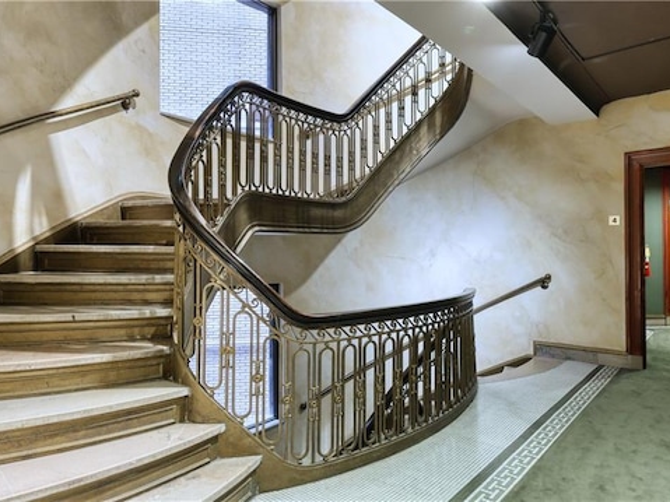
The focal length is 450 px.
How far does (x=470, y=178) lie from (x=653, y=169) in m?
3.78

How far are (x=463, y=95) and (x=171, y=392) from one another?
3715 millimetres

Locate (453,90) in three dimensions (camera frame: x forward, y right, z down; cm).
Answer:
(441, 117, -158)

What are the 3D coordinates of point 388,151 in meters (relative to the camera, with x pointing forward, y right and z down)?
(4.54, 0.54, -1.00)

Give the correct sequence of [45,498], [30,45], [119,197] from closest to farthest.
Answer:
[45,498]
[30,45]
[119,197]

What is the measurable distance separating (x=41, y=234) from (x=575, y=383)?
4.28m

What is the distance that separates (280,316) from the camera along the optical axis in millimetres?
2186

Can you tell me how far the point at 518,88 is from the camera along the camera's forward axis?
3667mm

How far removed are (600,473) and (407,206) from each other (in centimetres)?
381

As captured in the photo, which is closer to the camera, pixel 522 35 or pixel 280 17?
pixel 522 35

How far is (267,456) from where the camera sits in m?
2.13

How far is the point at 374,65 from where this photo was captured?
573 cm

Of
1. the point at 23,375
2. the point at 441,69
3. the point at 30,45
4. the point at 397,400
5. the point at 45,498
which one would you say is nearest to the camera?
the point at 45,498

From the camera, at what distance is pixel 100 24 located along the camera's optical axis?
3.71m

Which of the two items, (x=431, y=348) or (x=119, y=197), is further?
(x=119, y=197)

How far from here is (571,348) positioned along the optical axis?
454cm

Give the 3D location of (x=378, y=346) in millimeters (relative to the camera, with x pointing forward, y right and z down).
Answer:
(2532, 245, 533)

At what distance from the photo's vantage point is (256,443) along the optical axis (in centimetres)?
211

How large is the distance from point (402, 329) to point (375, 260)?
3.07 metres

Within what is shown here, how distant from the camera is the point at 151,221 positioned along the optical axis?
3.23 metres

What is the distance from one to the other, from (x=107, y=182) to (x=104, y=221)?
1.27 ft

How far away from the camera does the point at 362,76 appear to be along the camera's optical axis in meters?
5.67

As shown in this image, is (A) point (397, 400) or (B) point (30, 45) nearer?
(A) point (397, 400)
